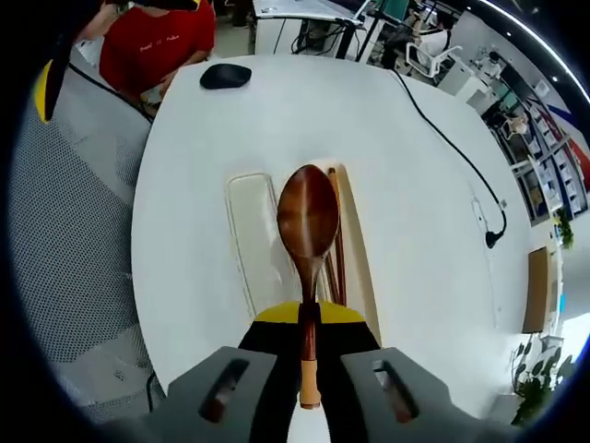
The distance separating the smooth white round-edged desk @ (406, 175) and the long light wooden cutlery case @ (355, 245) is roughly 155 mm.
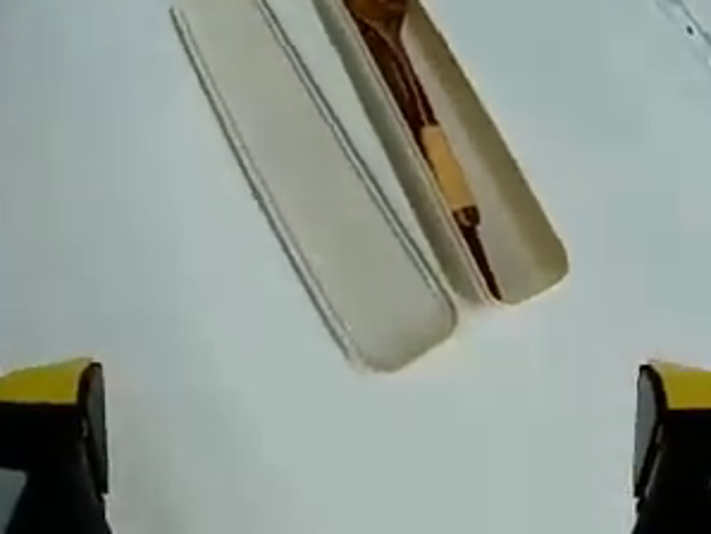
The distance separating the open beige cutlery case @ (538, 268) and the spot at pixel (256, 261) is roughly 131 mm.
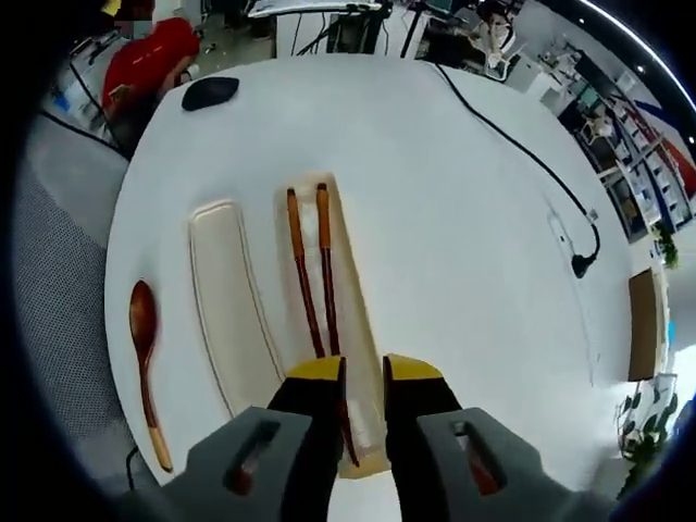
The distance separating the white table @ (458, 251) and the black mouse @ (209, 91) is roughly 393 mm.
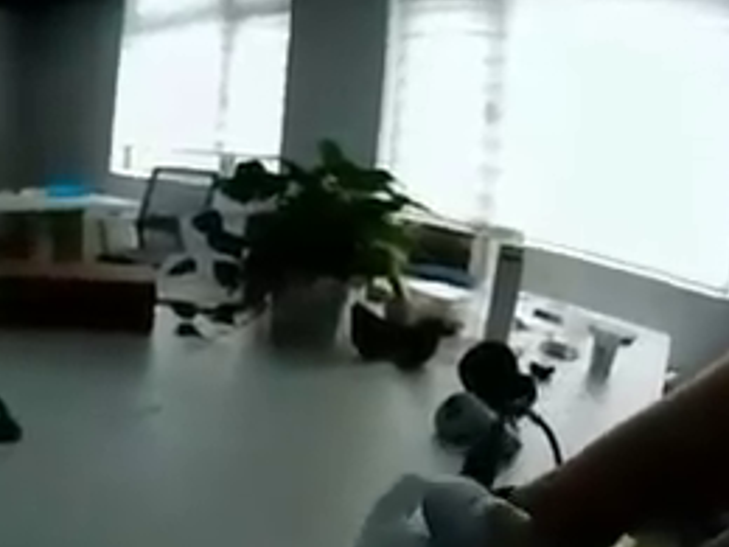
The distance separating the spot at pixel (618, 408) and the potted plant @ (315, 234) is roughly 644 mm.
